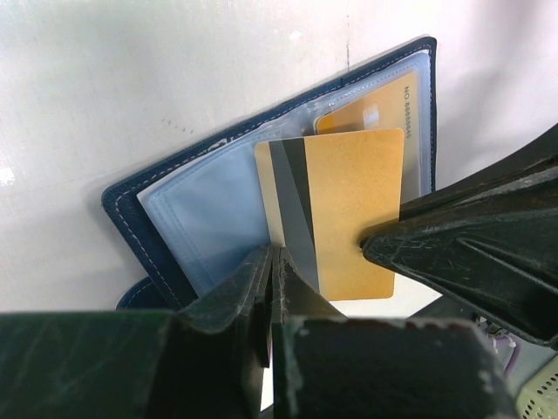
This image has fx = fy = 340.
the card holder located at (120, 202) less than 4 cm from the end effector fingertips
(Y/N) N.
